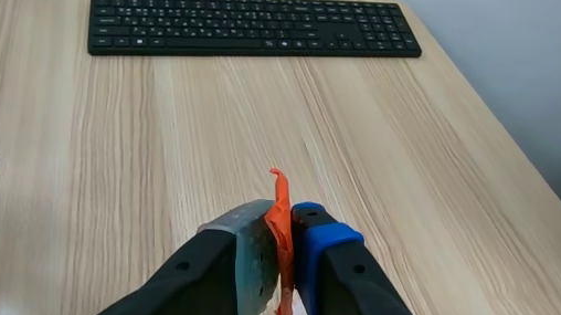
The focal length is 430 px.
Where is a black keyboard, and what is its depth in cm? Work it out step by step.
Position in the image: (131, 22)
Edge pixels: (90, 23), (410, 29)
Size in the image = √((410 - 90)² + (29 - 23)²) = 320 px
Actual size ≈ 41.2 cm
Depth = focal length × actual size / size in the image = 430 × 41.2 / 320 = 55.4 cm
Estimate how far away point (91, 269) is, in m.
0.327
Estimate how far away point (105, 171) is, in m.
0.386
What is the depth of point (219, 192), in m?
0.394
